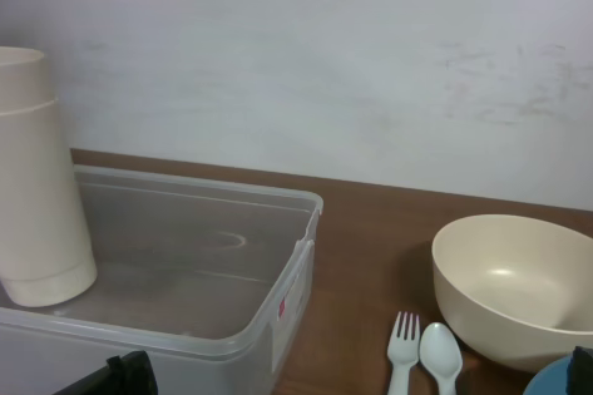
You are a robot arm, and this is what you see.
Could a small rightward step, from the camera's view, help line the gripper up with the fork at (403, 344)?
Yes.

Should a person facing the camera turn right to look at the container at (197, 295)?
Yes.

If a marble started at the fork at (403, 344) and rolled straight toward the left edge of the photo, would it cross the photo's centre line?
Yes.

